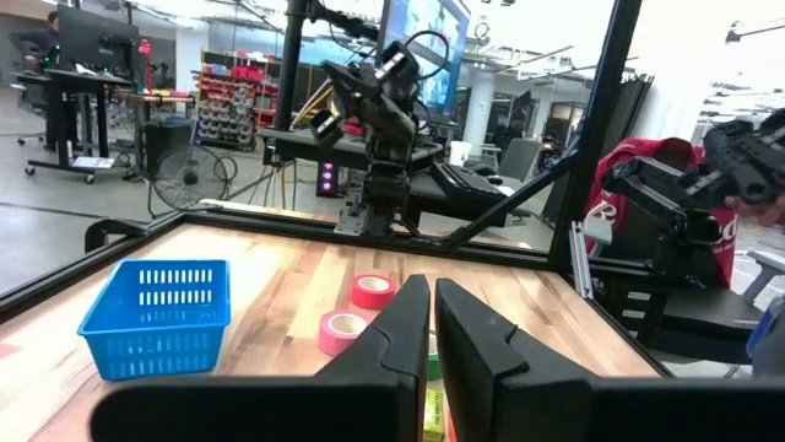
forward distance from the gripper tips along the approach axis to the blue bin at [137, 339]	20 cm.
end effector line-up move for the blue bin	24 cm to the left / 16 cm down.
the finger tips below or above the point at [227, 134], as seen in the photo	Below.
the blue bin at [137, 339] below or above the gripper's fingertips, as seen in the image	Below.
